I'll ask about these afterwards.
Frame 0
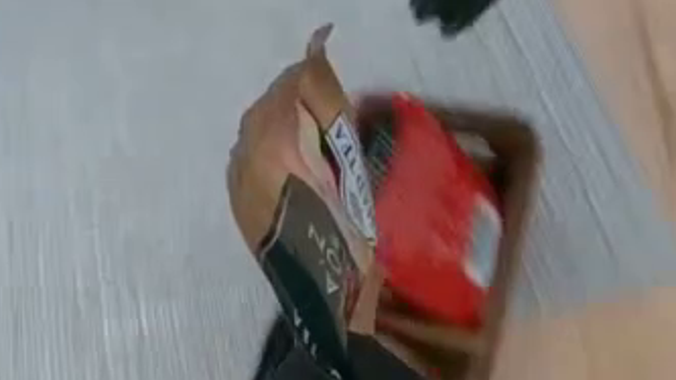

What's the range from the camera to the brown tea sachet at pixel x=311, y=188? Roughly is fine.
roughly 0.10 metres
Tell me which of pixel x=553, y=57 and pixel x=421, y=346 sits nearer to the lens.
pixel x=421, y=346
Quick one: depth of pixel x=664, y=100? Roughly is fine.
roughly 0.31 metres
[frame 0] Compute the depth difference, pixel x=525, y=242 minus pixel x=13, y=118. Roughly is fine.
roughly -0.07 metres
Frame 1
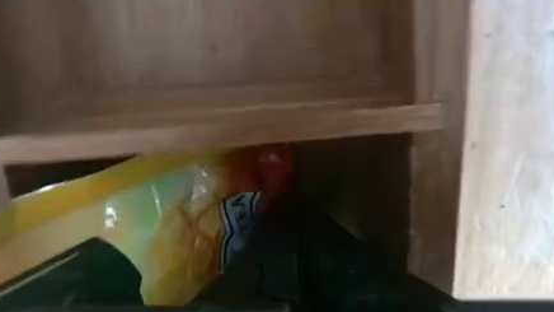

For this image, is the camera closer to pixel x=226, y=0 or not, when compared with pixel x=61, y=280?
no
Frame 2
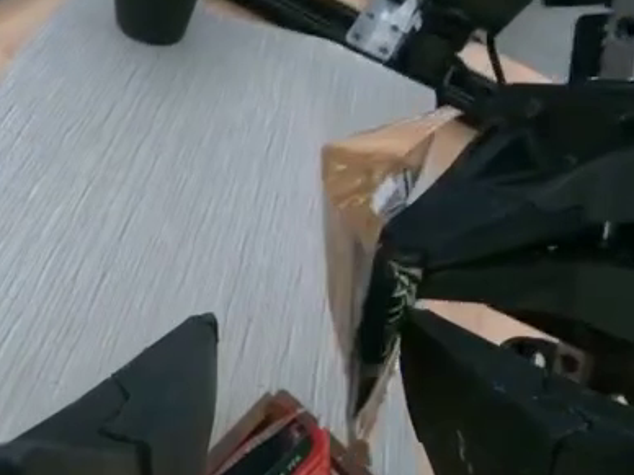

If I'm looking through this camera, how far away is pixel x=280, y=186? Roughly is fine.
roughly 0.42 metres
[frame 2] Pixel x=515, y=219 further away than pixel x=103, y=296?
no
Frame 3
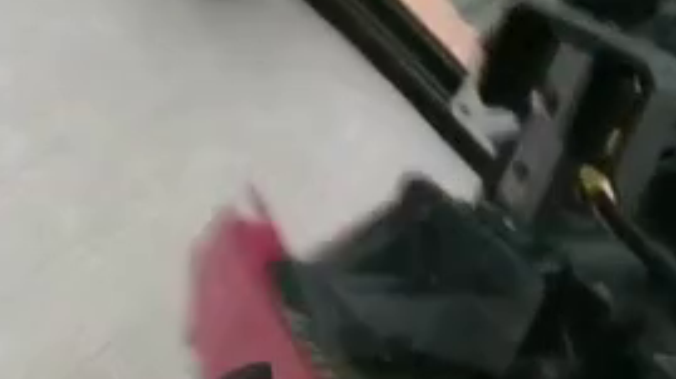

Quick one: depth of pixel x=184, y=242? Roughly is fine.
roughly 0.40 metres
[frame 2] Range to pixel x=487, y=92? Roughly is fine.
roughly 0.56 metres
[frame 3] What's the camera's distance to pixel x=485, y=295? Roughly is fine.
roughly 0.20 metres
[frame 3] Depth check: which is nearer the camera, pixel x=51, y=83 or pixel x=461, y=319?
pixel x=461, y=319
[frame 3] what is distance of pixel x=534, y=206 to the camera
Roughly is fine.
roughly 0.21 metres
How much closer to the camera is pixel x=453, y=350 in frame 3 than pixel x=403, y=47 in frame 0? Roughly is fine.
0.14 metres
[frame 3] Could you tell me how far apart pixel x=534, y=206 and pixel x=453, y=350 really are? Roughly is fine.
roughly 0.04 metres
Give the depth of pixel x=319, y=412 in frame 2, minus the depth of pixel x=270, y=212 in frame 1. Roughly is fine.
0.22 metres
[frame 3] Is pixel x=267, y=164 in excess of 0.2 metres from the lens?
yes
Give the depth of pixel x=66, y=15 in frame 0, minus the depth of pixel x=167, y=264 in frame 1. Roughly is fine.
0.30 metres
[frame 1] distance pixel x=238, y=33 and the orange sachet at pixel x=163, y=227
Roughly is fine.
roughly 0.05 metres
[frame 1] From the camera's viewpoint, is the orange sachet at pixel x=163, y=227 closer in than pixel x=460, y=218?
yes
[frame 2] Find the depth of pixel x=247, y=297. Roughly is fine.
roughly 0.35 metres
